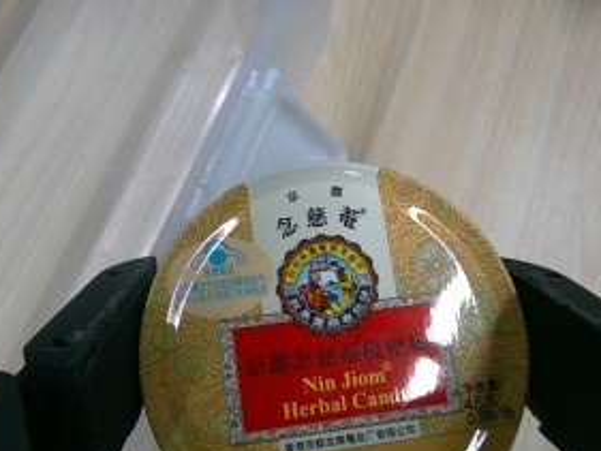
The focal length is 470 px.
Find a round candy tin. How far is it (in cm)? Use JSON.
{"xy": [332, 351], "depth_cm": 7.8}
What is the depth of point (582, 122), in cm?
24.6
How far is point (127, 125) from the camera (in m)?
0.26
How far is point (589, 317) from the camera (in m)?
0.07
